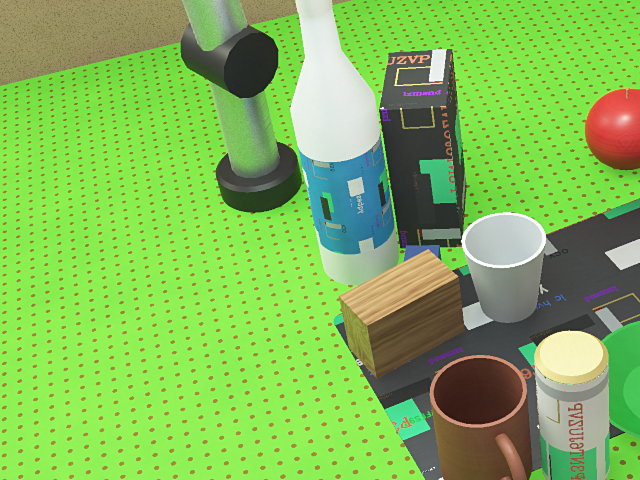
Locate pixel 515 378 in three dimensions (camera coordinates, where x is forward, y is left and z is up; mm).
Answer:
(958, -151, -107)

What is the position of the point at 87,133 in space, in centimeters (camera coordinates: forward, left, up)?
(146.4, 27.5, 12.6)

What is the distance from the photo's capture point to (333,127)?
3.510ft

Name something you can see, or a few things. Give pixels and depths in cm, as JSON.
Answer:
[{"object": "can", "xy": [573, 406], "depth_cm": 89.7}, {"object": "bottle", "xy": [341, 155], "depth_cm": 108.9}]

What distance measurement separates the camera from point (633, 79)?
54.04 inches

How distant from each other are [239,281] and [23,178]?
13.47 inches

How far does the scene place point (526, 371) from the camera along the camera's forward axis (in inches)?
42.18

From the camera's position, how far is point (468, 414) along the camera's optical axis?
1.010 meters

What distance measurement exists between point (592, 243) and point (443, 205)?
5.79 inches

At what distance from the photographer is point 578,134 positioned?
4.309 ft

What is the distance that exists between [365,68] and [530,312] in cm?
46.7

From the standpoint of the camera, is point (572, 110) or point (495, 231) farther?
point (572, 110)

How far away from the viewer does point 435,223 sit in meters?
1.191

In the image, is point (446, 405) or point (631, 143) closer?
point (446, 405)

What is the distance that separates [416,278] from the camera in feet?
3.557

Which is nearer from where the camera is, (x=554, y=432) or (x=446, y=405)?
(x=554, y=432)

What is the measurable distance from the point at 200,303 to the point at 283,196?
0.518 ft

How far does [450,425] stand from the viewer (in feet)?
3.041
